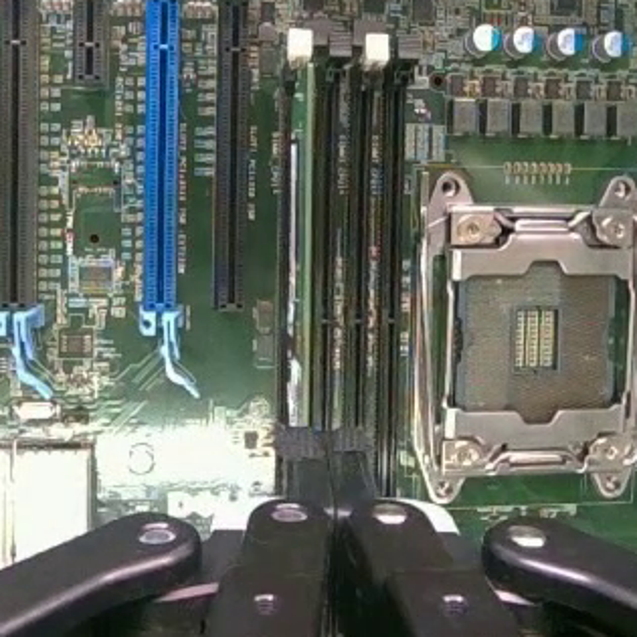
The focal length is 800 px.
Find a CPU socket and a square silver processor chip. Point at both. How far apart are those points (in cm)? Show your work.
CPU socket: pixel (536, 369), depth ≈ 24.9 cm
Square silver processor chip: pixel (1, 504), depth ≈ 22.8 cm
Difference across the image ≈ 16.4 cm
Depth difference = 24.9 - 22.8 = 2.1 cm
Total distance = √(difference across the image² + depth difference²) = √(16.4² + 2.1²) = 16.5 cm
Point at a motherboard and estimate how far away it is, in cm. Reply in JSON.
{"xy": [172, 166], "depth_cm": 23.2}
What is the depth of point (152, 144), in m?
0.231
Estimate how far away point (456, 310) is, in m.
0.246
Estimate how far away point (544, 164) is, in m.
0.250
